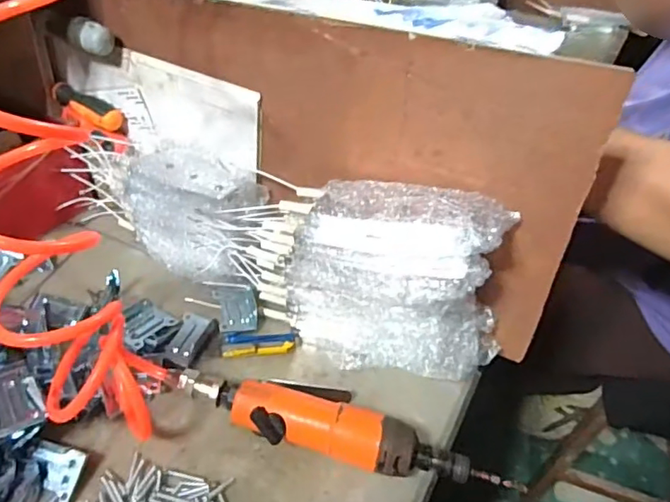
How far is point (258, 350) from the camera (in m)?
0.48
